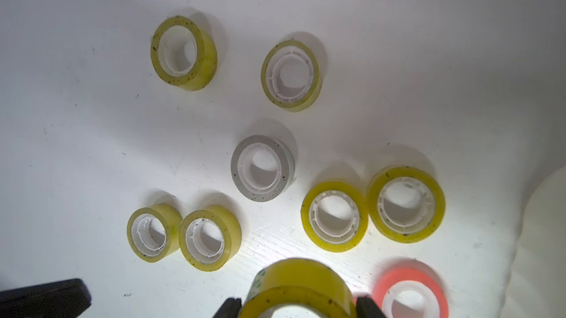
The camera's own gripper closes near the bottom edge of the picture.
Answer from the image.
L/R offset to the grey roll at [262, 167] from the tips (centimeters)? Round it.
Left 3 cm.
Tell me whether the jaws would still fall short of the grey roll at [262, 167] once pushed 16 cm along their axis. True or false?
False.
